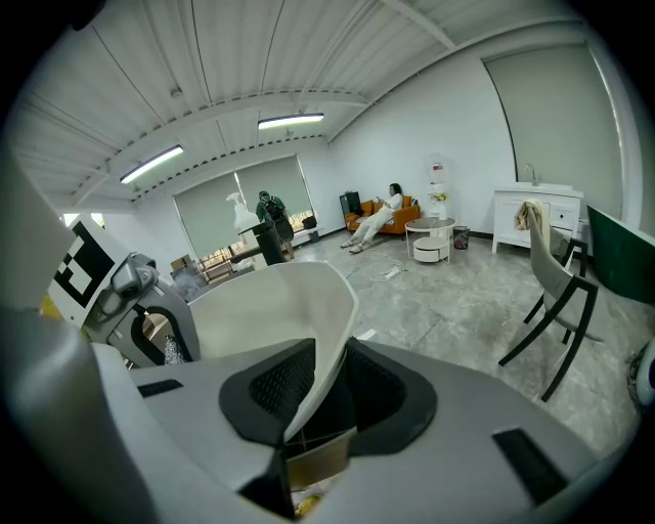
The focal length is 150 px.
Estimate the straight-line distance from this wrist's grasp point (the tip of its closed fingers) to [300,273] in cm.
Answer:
16.9

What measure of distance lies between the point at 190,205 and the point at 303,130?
334.2cm

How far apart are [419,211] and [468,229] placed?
1110 mm

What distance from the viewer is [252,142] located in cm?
289.0

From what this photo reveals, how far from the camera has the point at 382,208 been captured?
109.97 inches

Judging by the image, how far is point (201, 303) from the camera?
23.9 cm

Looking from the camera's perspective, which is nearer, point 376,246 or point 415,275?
point 415,275

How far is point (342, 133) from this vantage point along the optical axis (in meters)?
3.291

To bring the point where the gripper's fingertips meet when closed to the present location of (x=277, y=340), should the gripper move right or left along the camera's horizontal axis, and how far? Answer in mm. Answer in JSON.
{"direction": "left", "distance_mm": 73}

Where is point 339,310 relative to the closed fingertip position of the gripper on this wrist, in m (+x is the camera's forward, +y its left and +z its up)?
(0.058, -0.018, 0.001)

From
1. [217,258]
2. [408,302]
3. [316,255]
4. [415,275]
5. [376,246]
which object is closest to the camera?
[408,302]

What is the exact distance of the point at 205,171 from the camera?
284.7cm

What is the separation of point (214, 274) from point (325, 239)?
3088 mm

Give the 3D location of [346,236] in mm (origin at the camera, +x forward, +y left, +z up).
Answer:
(3818, -431, 643)

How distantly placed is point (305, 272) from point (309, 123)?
13.617ft

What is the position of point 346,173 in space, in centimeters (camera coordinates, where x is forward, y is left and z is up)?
(388.6, -47.2, 244.4)

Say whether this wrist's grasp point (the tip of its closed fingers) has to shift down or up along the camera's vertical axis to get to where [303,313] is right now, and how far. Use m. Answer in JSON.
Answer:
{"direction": "down", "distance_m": 0.027}

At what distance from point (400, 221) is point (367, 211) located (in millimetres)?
1250

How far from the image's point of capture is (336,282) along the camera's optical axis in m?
0.180

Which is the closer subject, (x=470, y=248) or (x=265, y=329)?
(x=265, y=329)

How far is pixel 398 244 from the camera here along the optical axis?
2468mm

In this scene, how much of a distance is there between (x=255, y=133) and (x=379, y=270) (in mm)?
3675

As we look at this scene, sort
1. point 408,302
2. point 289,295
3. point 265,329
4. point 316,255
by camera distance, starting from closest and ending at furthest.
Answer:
point 265,329 → point 289,295 → point 408,302 → point 316,255

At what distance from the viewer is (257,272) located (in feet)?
0.955

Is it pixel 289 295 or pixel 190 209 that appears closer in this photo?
pixel 289 295

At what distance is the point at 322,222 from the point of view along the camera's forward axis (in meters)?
4.442

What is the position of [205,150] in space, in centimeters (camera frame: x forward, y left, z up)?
(230.3, 260.0, 234.7)
